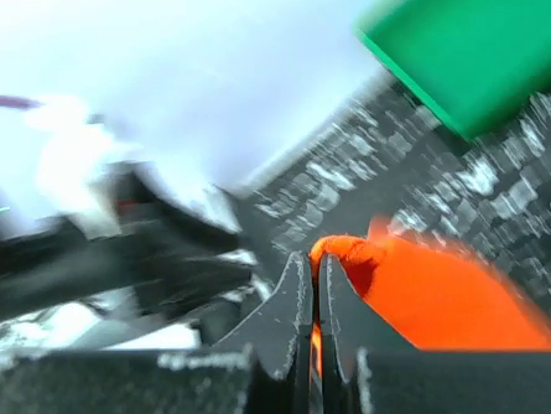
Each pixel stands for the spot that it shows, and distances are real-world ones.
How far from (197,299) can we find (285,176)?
42.0 centimetres

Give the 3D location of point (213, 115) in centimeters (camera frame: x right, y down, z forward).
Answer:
(-9.3, -14.0, 75.4)

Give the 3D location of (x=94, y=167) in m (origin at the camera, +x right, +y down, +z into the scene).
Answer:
(-0.115, -0.025, 0.321)

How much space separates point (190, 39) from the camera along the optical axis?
645 millimetres

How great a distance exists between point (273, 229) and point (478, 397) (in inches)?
28.46

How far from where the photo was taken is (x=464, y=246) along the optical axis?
0.585 meters

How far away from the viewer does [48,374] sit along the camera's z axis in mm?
35

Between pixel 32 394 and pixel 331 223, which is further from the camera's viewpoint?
pixel 331 223

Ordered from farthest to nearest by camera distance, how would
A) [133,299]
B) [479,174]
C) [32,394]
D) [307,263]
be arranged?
[479,174]
[133,299]
[307,263]
[32,394]

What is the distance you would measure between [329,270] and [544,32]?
0.661 m

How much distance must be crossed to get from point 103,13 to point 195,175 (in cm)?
31.0

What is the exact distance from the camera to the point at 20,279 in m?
0.345

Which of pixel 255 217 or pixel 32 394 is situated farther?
pixel 255 217

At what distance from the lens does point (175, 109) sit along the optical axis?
0.717 meters

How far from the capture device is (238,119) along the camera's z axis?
0.777 meters

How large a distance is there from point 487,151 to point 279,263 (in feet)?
1.095

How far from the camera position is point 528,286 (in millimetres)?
529

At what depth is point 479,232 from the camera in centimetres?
58.0

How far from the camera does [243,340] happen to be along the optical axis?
0.278ft

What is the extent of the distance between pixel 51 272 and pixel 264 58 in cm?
46.9

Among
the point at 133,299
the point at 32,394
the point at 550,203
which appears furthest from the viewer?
the point at 550,203

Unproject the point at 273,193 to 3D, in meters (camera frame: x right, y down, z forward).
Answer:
(-0.002, -0.021, 0.780)

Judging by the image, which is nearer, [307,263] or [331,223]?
[307,263]
